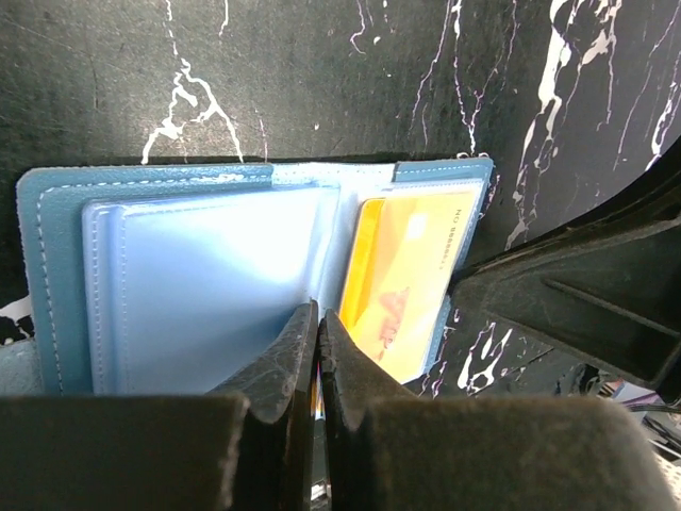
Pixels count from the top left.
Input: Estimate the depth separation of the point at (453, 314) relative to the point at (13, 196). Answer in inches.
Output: 5.1
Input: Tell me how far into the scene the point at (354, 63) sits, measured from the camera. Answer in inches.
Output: 5.1
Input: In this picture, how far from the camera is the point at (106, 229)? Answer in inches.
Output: 3.9
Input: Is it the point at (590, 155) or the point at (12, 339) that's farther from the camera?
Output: point at (590, 155)
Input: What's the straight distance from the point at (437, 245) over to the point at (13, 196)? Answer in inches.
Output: 5.2
